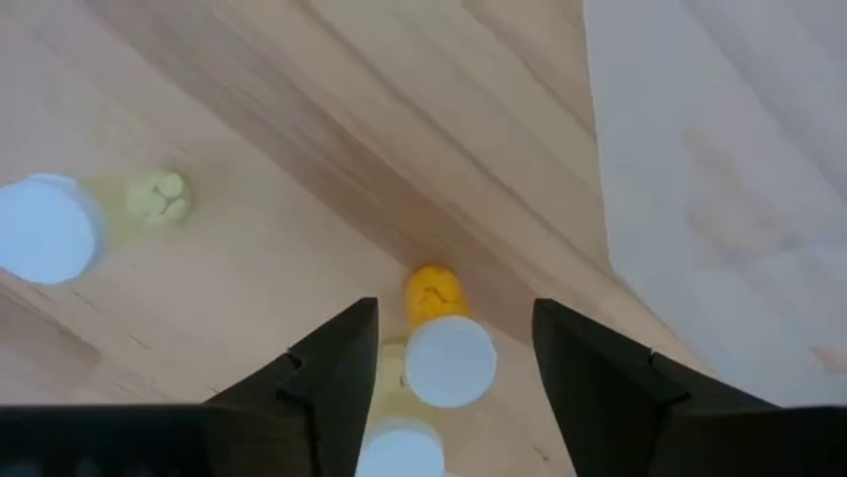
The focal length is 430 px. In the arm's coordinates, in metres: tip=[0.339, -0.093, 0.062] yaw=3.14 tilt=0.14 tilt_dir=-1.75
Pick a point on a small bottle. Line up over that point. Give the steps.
Small bottle: at (450, 361)
Where the gripper would land: (441, 246)
Gap right in the image ≈ -0.001 m
Gap up in the image ≈ -0.017 m
Image right, in the arm's axes = (cos(yaw), sin(yaw)) = (cos(3.14), sin(3.14)) = (-1.000, 0.002)
Image up, in the arm's axes = (-sin(yaw), cos(yaw)) = (-0.002, -1.000)
Move = gap right × image right + gap up × image up = -0.001 × (-1.000, 0.002) + (-0.017) × (-0.002, -1.000) = (0.001, 0.017) m
Target = tip + move = (0.339, -0.093) + (0.001, 0.017) = (0.340, -0.076) m
Distance to move = √(0.001² + 0.017²) = 0.017 m
Already lined up (within 0.02 m)? 0.017 < 0.02, so yes
